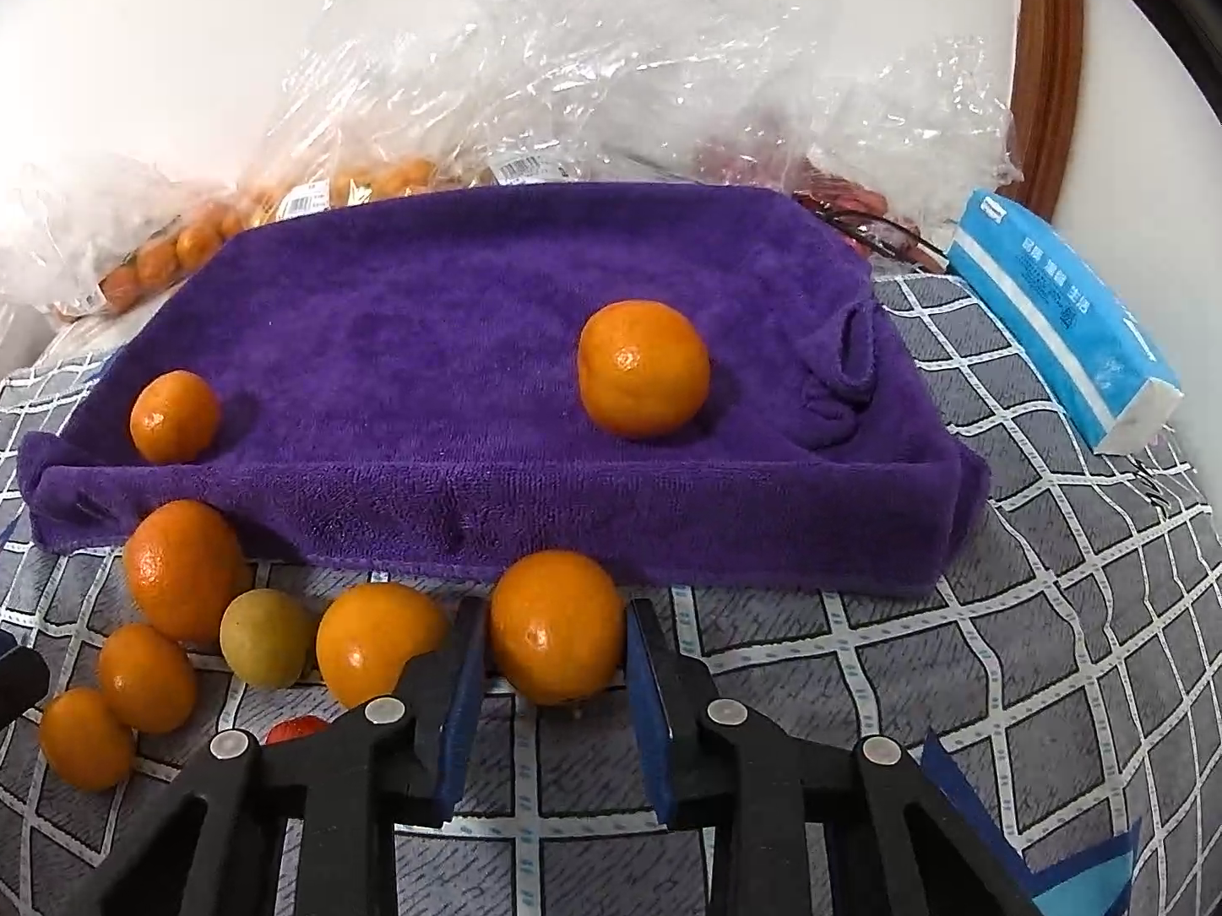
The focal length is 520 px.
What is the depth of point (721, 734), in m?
0.070
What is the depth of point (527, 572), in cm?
11.4
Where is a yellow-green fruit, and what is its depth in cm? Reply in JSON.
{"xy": [267, 631], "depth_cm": 11.3}
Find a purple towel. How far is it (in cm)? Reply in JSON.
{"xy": [384, 354], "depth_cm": 20.6}
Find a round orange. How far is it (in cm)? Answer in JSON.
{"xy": [642, 357], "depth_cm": 14.3}
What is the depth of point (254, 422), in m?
0.186
